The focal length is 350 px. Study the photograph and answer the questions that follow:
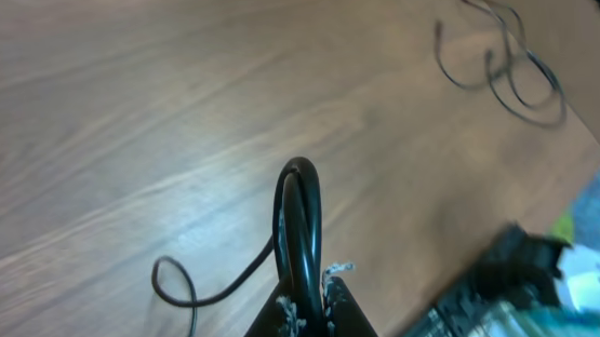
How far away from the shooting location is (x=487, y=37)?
0.828m

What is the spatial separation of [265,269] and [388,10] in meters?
0.607

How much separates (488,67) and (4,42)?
0.892 metres

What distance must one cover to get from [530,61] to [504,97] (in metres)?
0.179

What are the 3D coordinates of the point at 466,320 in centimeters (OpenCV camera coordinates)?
(25.4, 23.1, 52.0)

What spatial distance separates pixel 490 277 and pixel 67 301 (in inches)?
21.46

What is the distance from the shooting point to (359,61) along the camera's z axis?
2.230ft

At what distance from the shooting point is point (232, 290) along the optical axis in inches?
18.50

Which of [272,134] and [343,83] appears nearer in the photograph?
[272,134]

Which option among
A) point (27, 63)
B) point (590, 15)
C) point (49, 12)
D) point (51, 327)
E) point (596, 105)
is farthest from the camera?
point (596, 105)

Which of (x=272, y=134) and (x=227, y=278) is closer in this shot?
(x=227, y=278)

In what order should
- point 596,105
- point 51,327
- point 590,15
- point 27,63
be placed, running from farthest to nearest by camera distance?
1. point 596,105
2. point 590,15
3. point 27,63
4. point 51,327

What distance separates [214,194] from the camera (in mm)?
508

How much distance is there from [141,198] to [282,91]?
0.281m

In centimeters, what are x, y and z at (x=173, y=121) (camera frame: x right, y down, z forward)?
(-18.7, -7.0, 53.1)

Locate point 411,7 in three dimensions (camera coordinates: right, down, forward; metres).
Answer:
(0.255, -0.369, 0.786)

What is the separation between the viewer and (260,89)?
23.34 inches

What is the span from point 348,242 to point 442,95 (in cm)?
38.5

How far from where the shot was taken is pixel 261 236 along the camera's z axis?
19.89 inches

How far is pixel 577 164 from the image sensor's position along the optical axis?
0.760 meters

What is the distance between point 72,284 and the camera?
42.4 centimetres

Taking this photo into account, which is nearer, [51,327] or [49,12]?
[51,327]

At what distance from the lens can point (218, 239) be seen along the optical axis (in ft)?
1.603
